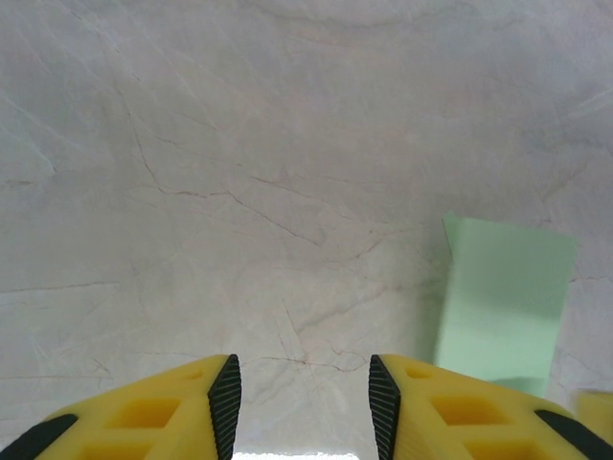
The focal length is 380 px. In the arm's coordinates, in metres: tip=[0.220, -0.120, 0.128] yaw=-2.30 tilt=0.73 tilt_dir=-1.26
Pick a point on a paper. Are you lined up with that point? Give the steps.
Paper: at (508, 287)
Spot straight below the gripper: (212, 331)
Offset right in the image ≈ 0.185 m
Offset up in the image ≈ 0.021 m
Image right, in the arm's axes = (cos(yaw), sin(yaw)) = (cos(-2.30), sin(-2.30)) = (-0.666, -0.746)
Image up, in the arm's axes = (-sin(yaw), cos(yaw)) = (0.746, -0.666)
Move = offset right × image right + offset up × image up = 0.185 × (-0.666, -0.746) + 0.021 × (0.746, -0.666) = (-0.108, -0.152) m
New position = tip + move = (0.220, -0.120) + (-0.108, -0.152) = (0.112, -0.272) m
Distance to move = √((-0.108)² + (-0.152)²) = 0.186 m
Lined up (within 0.02 m)? 0.186 ≥ 0.02, so no
